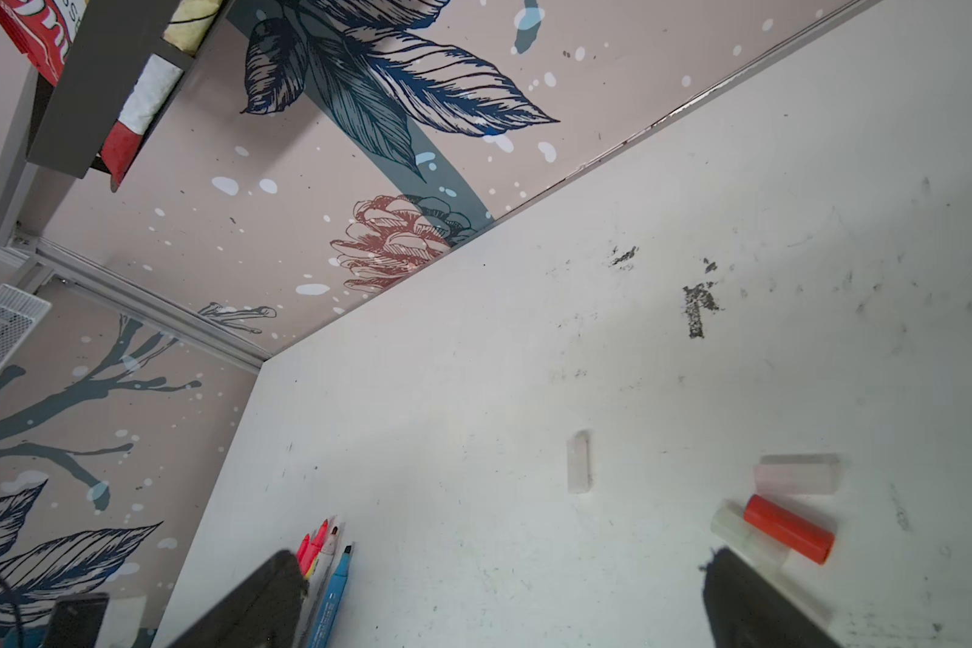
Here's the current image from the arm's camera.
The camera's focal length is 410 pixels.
the red cap at <774, 520> distance from fingertips = 197mm.
